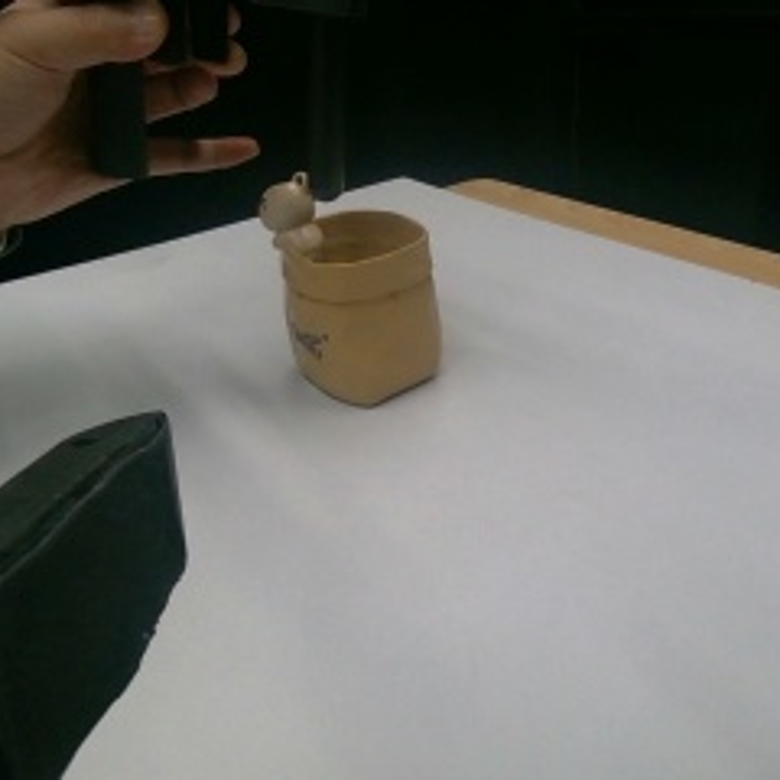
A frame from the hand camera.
What would you say the width of the cup is? Answer in a sentence. A grasp on the cup requires a jaw opening of about 3.0 inches.
the depth at the cup? Answer in a sentence. The depth of the cup is 12.7 inches.
